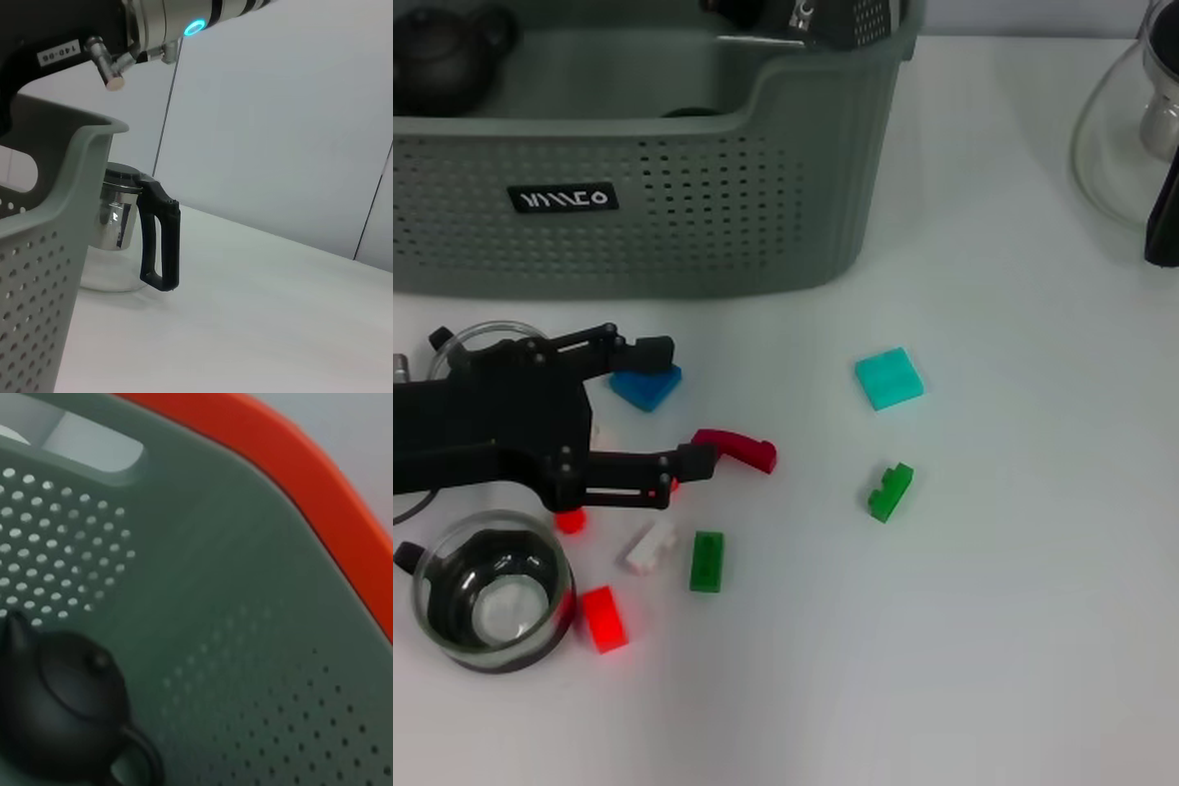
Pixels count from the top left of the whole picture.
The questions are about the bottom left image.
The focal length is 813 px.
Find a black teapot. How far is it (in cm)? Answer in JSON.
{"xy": [59, 716], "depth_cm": 36.6}
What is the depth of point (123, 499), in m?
0.371
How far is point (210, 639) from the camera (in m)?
0.403
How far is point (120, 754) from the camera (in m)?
0.399
